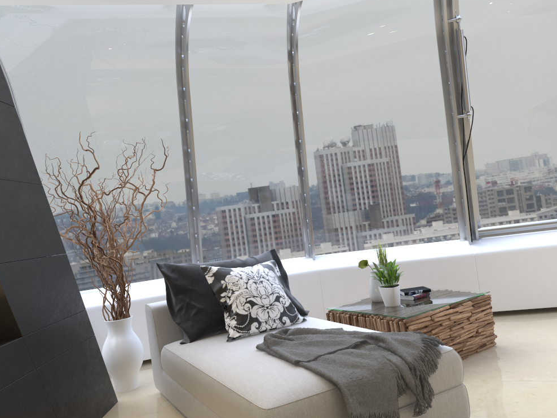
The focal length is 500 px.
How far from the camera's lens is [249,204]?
5.43 meters

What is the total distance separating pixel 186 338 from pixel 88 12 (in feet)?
9.36

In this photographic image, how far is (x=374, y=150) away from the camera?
17.4 feet

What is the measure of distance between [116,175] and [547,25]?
4314mm

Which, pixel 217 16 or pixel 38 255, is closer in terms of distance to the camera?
pixel 38 255

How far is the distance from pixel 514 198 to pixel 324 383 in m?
3.73

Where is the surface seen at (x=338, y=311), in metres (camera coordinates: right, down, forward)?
(0.49, 0.83, 4.09)

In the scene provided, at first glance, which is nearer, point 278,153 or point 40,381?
point 40,381

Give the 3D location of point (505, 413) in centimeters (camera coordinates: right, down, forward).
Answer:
(122, 110, 271)

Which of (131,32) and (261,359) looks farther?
(131,32)

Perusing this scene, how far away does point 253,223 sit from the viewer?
5.49 m

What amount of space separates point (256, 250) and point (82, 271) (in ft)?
5.99

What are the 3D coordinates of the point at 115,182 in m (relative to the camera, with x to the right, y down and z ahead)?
(-1.61, -0.26, 4.93)

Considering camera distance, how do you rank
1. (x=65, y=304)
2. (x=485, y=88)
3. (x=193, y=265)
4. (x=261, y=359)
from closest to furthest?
1. (x=261, y=359)
2. (x=65, y=304)
3. (x=193, y=265)
4. (x=485, y=88)

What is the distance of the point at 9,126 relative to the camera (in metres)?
2.76

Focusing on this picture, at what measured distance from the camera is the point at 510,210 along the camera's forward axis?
5.19m

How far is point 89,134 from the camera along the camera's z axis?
475 cm

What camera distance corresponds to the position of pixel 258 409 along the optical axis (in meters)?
2.14

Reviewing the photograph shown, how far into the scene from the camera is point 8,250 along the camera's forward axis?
2.59m

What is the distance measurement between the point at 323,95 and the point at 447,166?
4.89 feet

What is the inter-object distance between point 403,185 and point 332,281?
4.18 ft

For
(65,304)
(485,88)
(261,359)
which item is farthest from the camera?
(485,88)

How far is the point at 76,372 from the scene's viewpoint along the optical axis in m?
3.17
